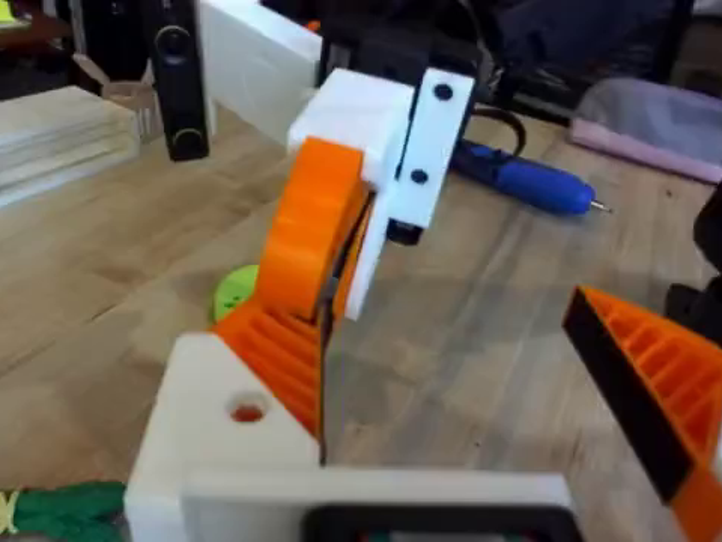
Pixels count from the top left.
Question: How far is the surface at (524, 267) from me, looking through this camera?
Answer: I'd estimate 552 millimeters.

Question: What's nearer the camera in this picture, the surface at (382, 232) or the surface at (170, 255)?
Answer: The surface at (382, 232), it seems.

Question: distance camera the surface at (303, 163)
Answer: It's roughly 172 millimeters from the lens.

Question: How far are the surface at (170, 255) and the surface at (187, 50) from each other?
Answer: roughly 217 millimeters

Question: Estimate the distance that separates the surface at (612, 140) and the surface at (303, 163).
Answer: The distance is about 759 millimeters.

